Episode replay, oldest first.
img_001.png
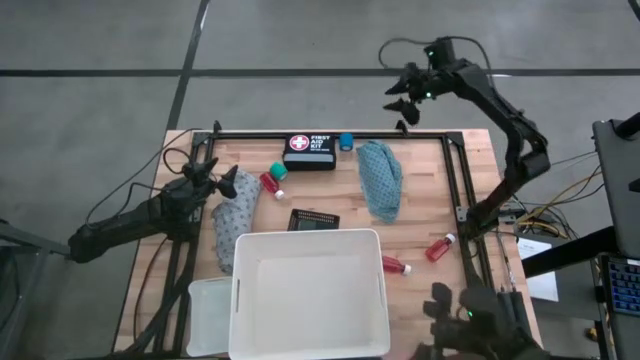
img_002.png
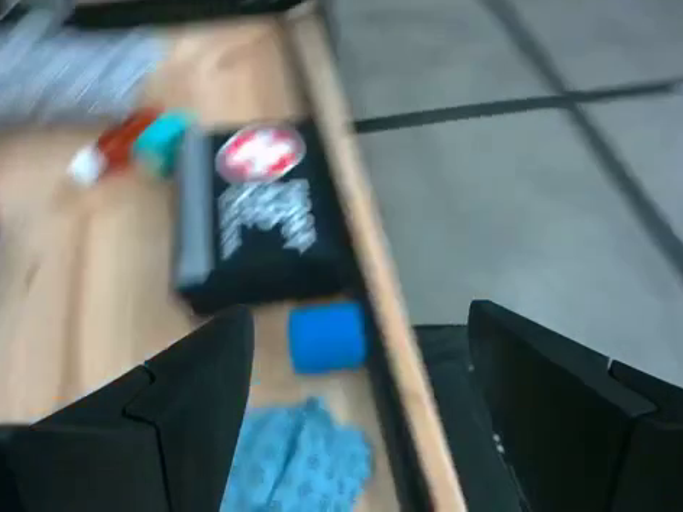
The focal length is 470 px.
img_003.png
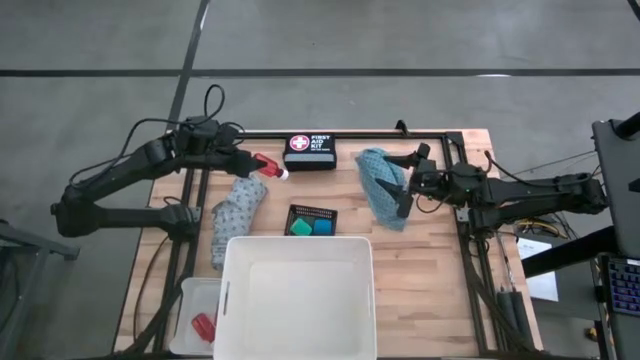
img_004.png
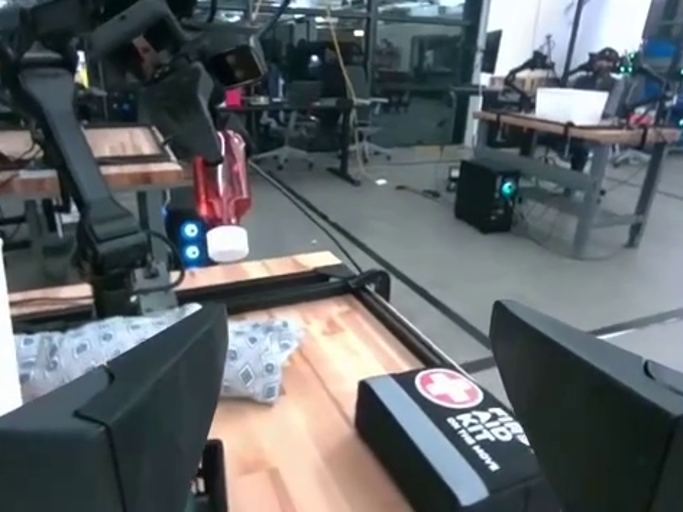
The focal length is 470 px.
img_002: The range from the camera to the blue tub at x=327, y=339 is 0.340 m.
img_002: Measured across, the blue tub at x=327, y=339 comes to 0.054 m.
